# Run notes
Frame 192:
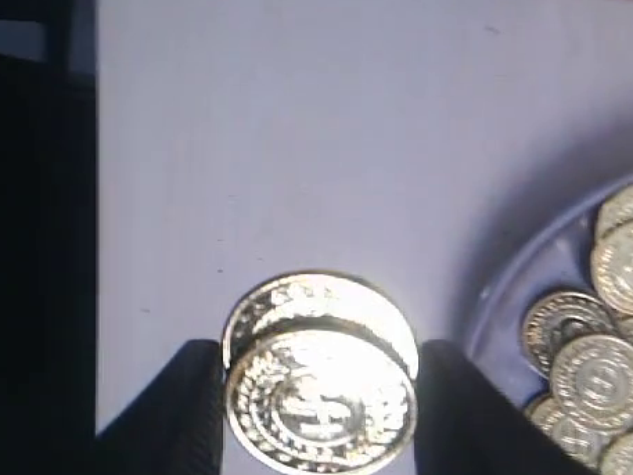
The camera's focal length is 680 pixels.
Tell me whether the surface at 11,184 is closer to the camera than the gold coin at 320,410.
no

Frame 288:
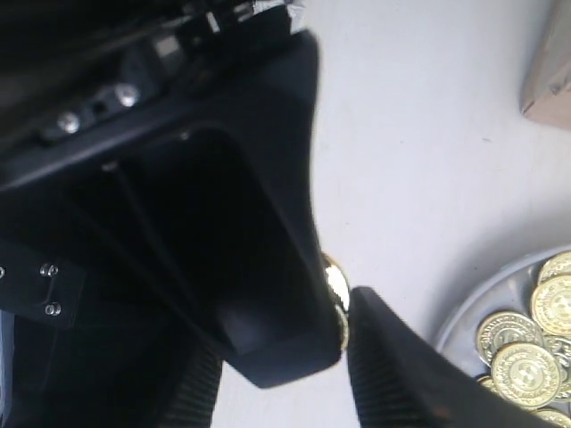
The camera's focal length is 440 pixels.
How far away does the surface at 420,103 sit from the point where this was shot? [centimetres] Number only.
27.2

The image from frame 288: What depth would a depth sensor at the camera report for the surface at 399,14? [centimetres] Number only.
28.1

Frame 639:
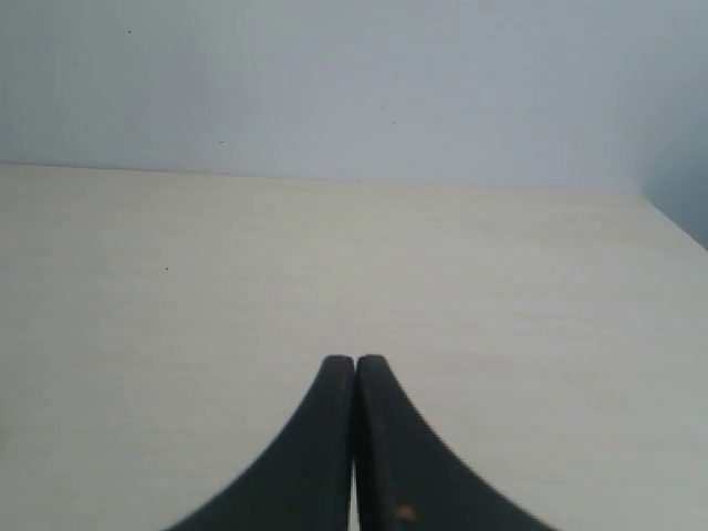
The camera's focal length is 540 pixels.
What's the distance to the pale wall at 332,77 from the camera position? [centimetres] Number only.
59.1

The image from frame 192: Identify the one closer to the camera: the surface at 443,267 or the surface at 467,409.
surface at 467,409

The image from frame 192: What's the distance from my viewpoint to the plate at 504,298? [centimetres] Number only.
25.0

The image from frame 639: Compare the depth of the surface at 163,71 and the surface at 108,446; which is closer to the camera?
surface at 108,446

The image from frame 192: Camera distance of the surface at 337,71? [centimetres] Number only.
26.2

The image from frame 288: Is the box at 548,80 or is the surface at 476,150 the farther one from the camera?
surface at 476,150

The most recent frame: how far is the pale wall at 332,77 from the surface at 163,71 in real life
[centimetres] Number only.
17.9

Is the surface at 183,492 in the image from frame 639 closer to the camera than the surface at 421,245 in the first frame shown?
no

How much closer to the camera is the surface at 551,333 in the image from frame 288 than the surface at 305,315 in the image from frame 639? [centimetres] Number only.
20.2

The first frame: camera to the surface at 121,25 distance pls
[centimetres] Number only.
27.7

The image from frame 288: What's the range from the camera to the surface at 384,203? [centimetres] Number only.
27.1

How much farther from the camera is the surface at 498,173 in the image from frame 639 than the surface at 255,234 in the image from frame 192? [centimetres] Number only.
39.7

